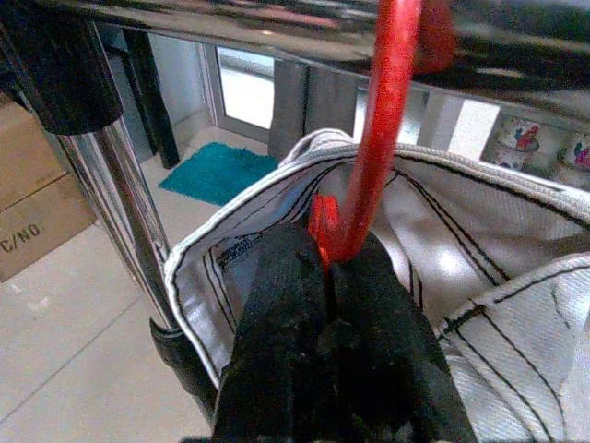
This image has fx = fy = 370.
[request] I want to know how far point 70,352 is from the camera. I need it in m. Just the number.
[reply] 0.933
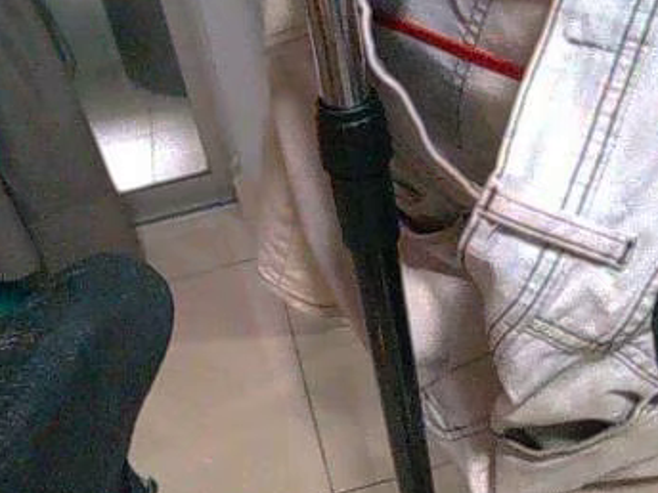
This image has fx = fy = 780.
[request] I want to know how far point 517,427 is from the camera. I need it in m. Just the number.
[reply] 0.354
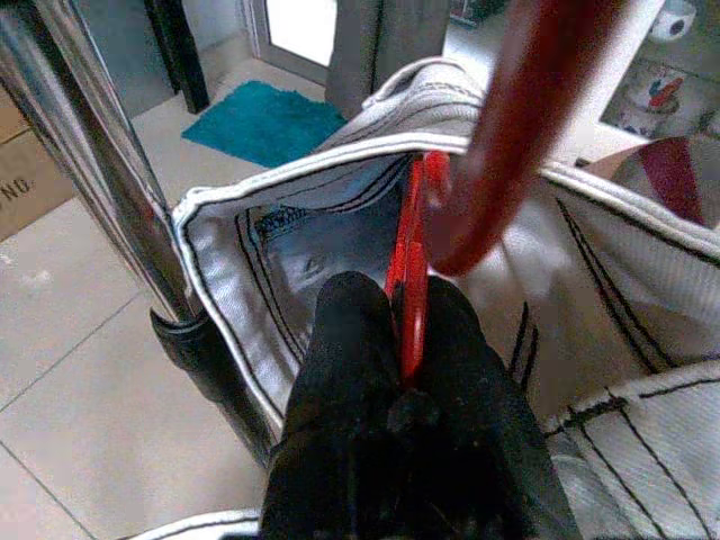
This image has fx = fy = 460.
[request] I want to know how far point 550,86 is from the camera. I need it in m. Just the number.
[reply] 0.091
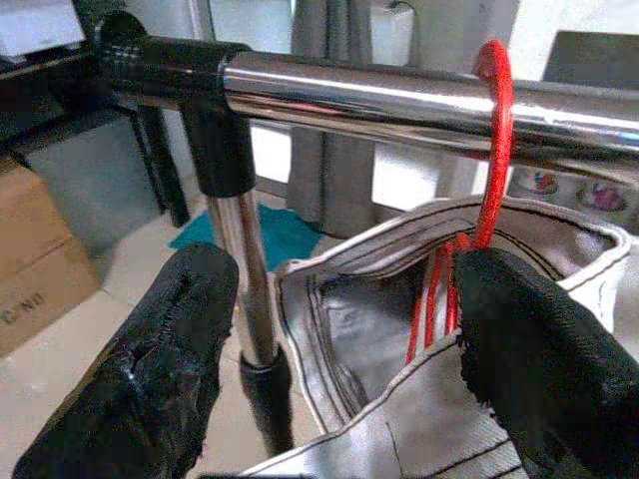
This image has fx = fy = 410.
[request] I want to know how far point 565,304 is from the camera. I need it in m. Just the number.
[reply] 0.069
